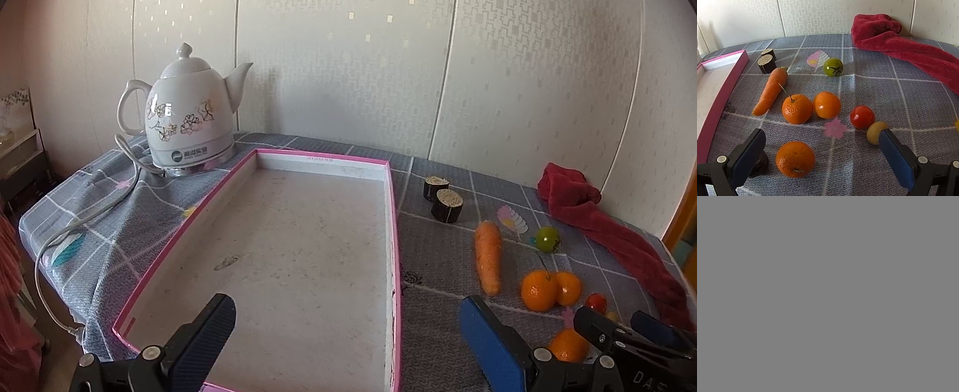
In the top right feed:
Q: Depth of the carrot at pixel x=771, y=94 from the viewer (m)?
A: 0.203 metres
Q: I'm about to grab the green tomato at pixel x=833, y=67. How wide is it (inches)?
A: 1.3 inches
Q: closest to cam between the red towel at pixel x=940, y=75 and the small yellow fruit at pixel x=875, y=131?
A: The small yellow fruit
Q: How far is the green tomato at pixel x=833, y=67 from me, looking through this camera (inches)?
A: 8.9 inches
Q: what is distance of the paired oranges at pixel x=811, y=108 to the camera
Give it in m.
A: 0.175 metres
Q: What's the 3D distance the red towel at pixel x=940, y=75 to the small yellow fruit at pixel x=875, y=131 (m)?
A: 0.194 metres
